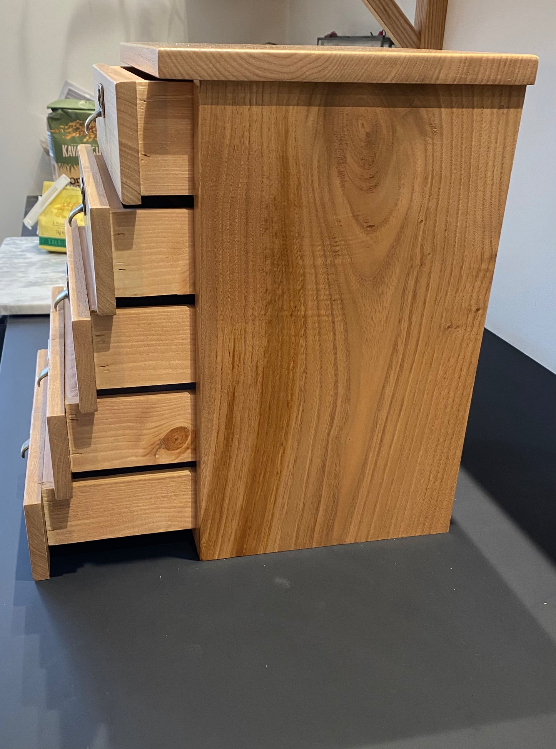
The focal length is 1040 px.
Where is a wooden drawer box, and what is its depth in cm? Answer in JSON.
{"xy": [97, 496], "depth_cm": 99.1}
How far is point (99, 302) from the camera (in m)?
0.900
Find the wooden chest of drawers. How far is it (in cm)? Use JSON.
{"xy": [276, 295], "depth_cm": 93.3}
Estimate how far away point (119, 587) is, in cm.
98.3
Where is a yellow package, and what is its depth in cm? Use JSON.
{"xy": [57, 218], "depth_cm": 184.6}
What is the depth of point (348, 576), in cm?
101.2
